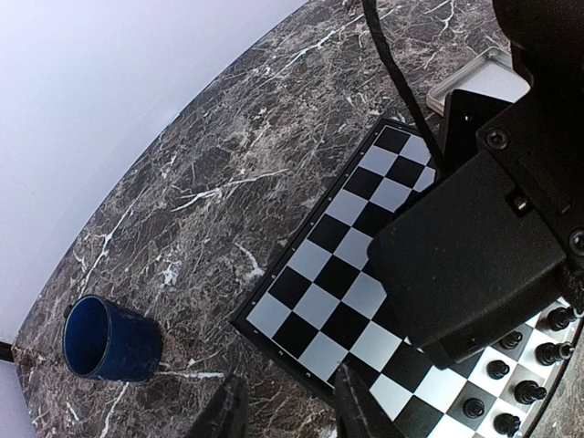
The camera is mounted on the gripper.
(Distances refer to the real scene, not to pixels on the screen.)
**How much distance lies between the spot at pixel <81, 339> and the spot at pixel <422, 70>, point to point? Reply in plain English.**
Roughly 21.8 in in a straight line.

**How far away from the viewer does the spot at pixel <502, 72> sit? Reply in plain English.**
Estimated at 12.8 in.

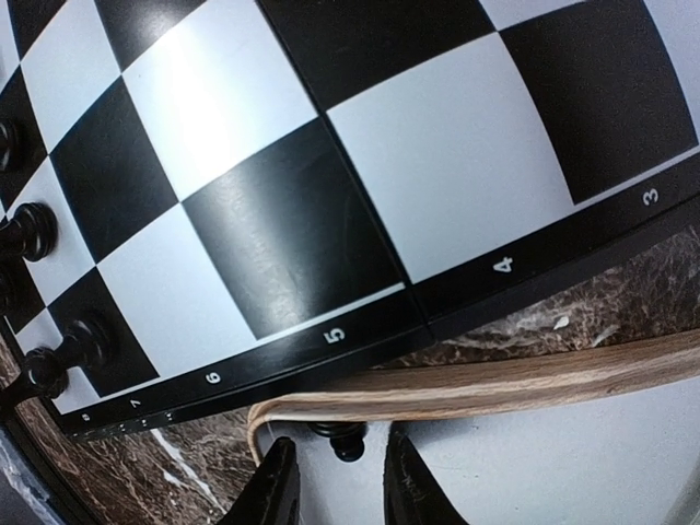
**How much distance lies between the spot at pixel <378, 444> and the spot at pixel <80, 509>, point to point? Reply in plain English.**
Roughly 8.5 in in a straight line.

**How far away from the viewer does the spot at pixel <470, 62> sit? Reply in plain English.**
Estimated at 2.0 in.

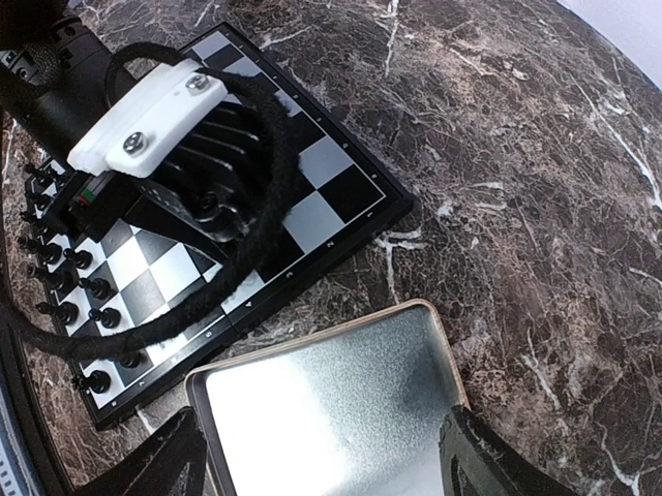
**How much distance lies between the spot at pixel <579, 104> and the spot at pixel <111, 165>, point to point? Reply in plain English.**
Roughly 13.9 in in a straight line.

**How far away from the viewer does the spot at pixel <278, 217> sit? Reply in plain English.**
Estimated at 3.3 in.

